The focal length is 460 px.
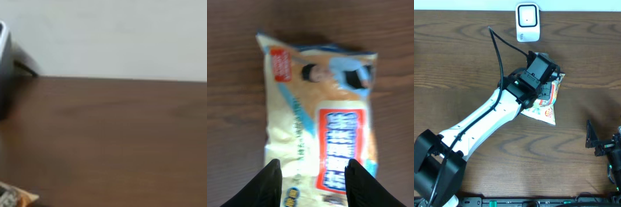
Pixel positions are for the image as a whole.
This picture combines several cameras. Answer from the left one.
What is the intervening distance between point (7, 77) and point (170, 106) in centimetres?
19.7

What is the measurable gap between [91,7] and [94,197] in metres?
0.276

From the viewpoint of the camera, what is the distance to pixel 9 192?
0.334 m

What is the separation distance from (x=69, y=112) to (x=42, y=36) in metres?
0.129

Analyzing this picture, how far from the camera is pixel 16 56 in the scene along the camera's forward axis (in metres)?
0.619

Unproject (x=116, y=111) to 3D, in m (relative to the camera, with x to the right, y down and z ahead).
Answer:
(0.015, 0.010, 0.528)

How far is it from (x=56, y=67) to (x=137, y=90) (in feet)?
0.386

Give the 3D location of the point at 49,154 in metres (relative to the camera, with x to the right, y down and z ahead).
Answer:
(-0.054, 0.051, 0.451)

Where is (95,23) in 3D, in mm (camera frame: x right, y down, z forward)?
(-10, -100, 583)

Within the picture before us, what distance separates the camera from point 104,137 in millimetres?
476

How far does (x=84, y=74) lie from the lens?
2.023ft

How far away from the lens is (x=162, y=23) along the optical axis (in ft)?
1.874

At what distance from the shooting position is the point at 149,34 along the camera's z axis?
580 mm

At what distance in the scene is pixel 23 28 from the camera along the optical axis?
23.67 inches

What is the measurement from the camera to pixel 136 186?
399mm

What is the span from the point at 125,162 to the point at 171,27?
215 mm

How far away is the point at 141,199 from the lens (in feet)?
1.255
